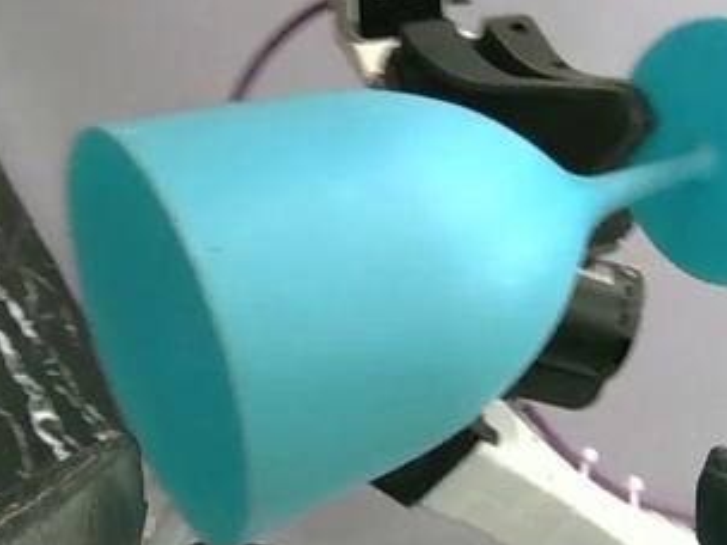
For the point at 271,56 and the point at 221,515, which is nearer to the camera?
the point at 221,515

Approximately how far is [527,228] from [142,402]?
8.4 centimetres

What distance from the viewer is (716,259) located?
26.0 centimetres

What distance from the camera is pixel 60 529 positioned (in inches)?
4.48

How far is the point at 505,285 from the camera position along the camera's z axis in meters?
0.172

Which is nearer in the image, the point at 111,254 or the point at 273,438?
the point at 273,438

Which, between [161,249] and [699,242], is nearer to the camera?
[161,249]

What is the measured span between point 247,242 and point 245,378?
21 millimetres

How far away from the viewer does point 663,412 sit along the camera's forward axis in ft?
2.548

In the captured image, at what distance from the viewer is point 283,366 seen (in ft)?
0.480

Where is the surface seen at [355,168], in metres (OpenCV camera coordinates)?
(-0.001, -0.018, 0.162)

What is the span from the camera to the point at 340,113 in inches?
6.86

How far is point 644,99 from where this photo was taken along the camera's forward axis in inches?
10.65

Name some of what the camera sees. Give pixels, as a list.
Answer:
- glass (357, 290)

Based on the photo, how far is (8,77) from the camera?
74.7cm

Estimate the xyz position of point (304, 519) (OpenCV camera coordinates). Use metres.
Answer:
(-0.054, 0.228, 0.856)

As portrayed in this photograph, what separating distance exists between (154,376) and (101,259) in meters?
0.025
